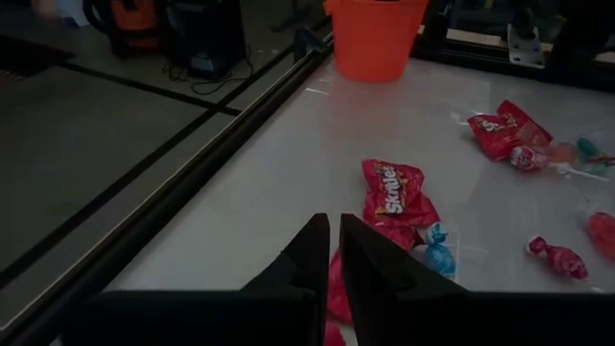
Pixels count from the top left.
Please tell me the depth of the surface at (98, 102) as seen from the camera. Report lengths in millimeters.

It's roughly 1980 millimeters from the lens.

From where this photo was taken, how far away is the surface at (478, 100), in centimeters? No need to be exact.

Close to 44 centimeters.

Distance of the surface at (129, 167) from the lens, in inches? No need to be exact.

About 61 inches from the camera.

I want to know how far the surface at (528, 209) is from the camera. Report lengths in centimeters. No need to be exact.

I'd estimate 29 centimeters.

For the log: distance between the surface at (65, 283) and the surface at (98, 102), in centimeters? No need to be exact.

My estimate is 219 centimeters.

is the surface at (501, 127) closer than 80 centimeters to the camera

yes

